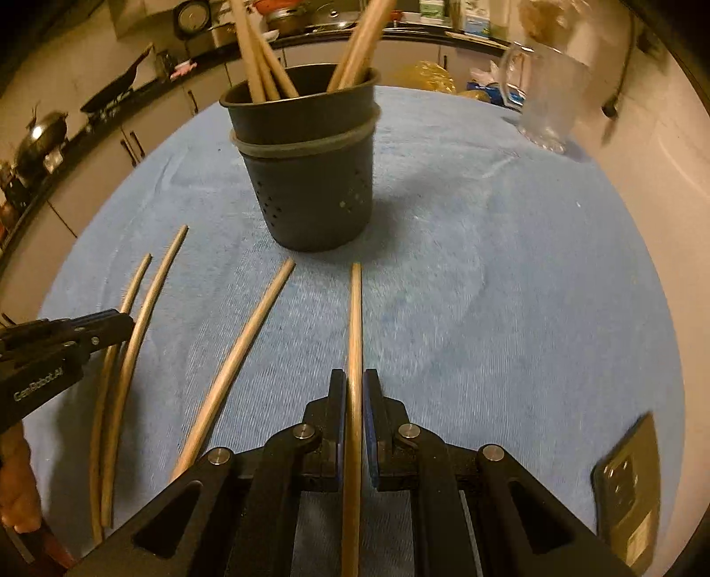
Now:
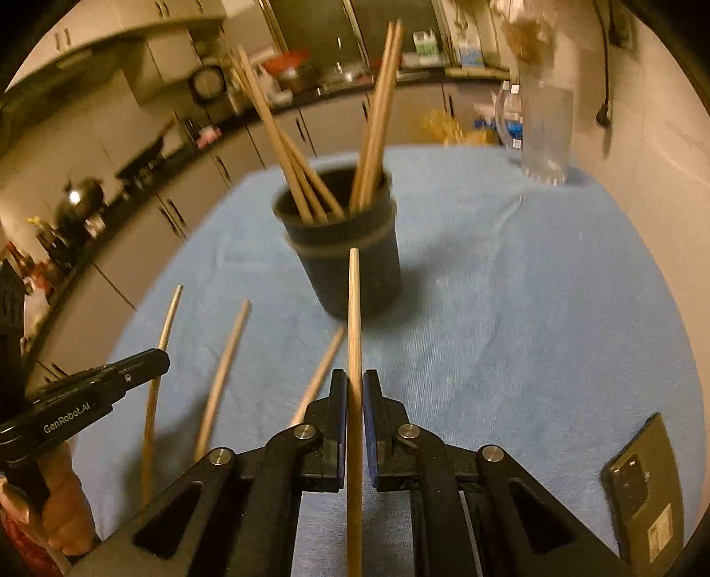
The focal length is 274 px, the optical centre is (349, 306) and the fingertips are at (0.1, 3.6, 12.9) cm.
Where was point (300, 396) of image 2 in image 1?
[232, 344]
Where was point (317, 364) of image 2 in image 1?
[257, 301]
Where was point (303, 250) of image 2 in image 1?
[247, 148]
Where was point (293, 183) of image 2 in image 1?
[253, 73]
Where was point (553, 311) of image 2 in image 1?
[547, 276]
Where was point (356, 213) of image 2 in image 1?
[331, 97]
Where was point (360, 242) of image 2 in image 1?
[326, 139]
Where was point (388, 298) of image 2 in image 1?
[353, 227]
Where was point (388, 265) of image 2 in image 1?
[358, 182]
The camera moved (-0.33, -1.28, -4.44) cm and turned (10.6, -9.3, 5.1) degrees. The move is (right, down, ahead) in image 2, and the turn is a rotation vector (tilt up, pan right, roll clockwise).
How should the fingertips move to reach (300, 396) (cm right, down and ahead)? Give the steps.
Match in image 1: (232, 344)
Lens distortion: too large to triangulate
Depth by eye ≈ 18.9 cm
Right of the camera ≈ -3.6 cm
Down from the camera ≈ 6.5 cm
Offset = (right, down, depth) - fingertips = (-3.6, 6.5, 18.9) - (0.1, 3.6, 12.9) = (-3.7, 2.9, 6.0) cm
Would the fingertips close on that exact spot? no
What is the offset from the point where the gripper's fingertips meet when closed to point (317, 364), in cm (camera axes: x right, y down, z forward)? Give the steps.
Match in image 1: (257, 301)
Lens distortion: too large to triangulate
Depth by eye ≈ 20.4 cm
Right of the camera = (x - centre x) × depth / focal length = (317 - 349) × 20.4 / 274 = -2.4 cm
Down from the camera = (y - centre y) × depth / focal length = (364 - 306) × 20.4 / 274 = 4.3 cm
Offset = (right, down, depth) - fingertips = (-2.4, 4.3, 20.4) - (0.1, 3.6, 12.9) = (-2.5, 0.7, 7.5) cm
Would the fingertips close on that exact spot? no
